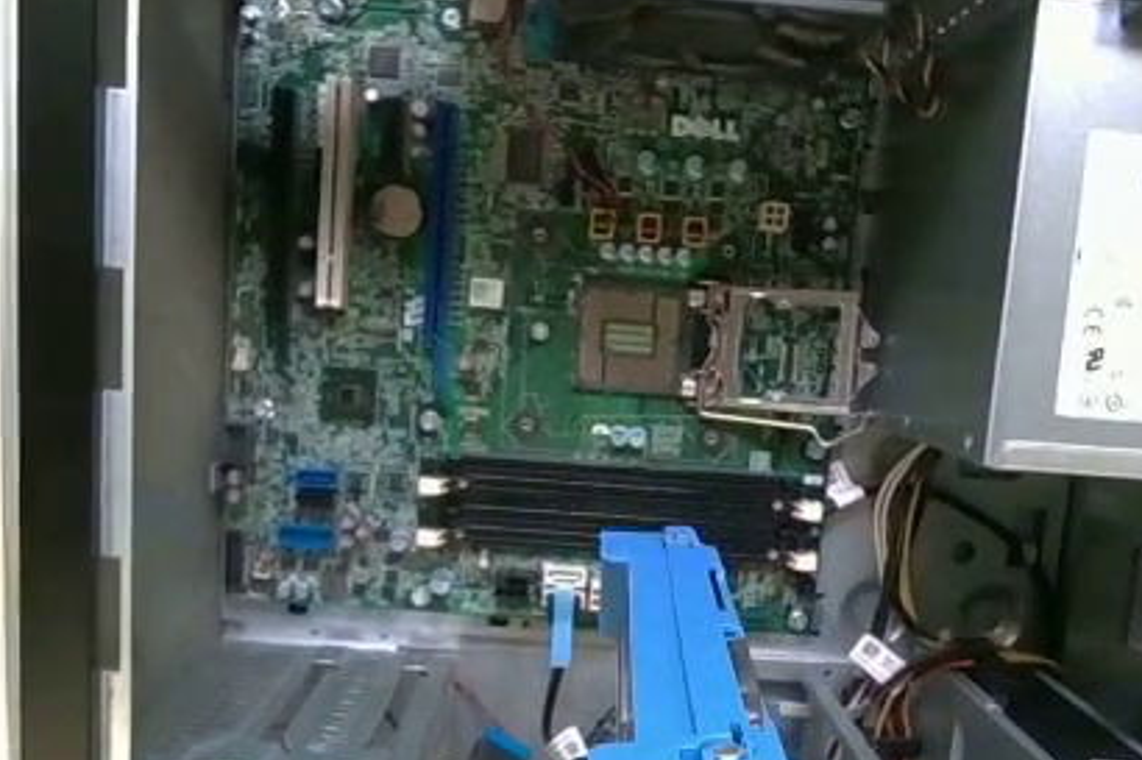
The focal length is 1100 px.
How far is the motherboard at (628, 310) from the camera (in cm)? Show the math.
Actual size ≈ 24.3 cm
Opposite edges: (230, 294), (848, 320)
Apparent size = √((848 − 230)² + (320 − 294)²) = 619 px
Distance = focal length × actual size ÷ apparent size = 1100 × 24.3 ÷ 619 = 43.2 cm
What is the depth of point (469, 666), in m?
0.473
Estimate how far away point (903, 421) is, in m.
0.389
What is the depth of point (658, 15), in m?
0.310
